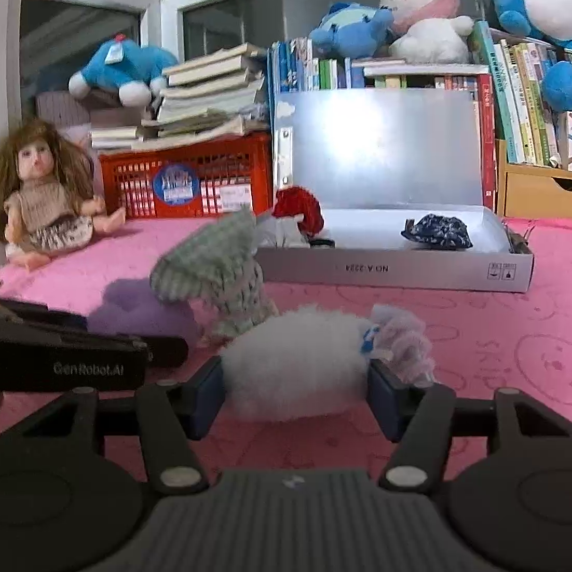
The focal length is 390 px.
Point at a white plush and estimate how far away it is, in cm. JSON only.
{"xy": [300, 365], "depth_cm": 12.7}
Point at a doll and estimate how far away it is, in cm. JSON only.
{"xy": [46, 213], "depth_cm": 51.0}
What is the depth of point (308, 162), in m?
0.579
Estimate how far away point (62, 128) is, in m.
0.631
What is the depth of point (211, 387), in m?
0.112
